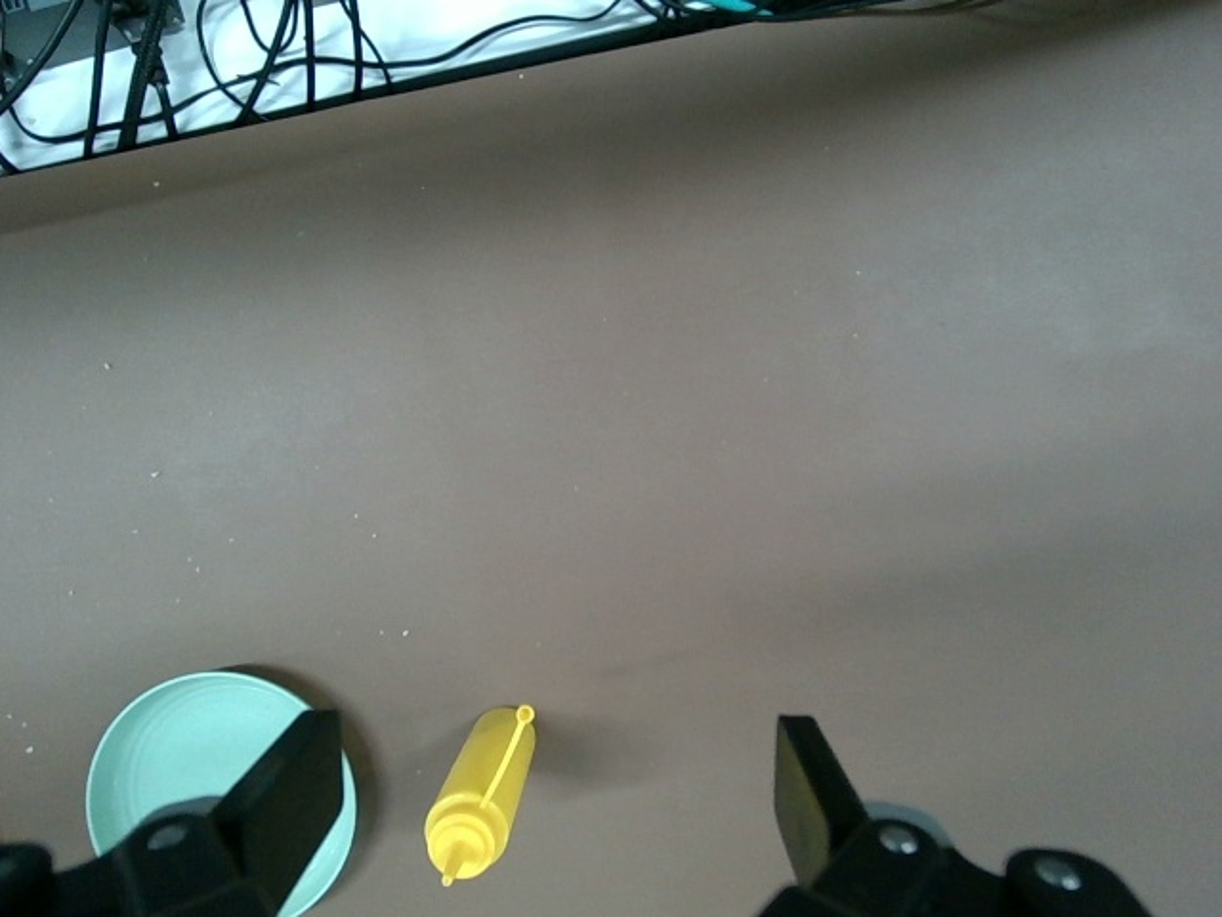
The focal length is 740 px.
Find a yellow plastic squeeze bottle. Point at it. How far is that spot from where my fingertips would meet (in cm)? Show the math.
Where the fingertips would meet: at (567, 731), depth: about 16.4 cm
Yellow plastic squeeze bottle: at (468, 822), depth: about 40.8 cm
Ahead = object depth - fingertip depth = 40.8 - 16.4 = 24.4 cm
Right of the fingertips: about -7.1 cm
Down from the fingertips: about 14.0 cm
Straight-line distance = sqrt(ahead^2 + right^2 + down^2) = sqrt(24.4^2 + (-7.1)^2 + 14.0^2) = 29.0 cm
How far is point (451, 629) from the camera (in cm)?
55.4
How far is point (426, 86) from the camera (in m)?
0.541
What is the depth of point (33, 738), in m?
0.562
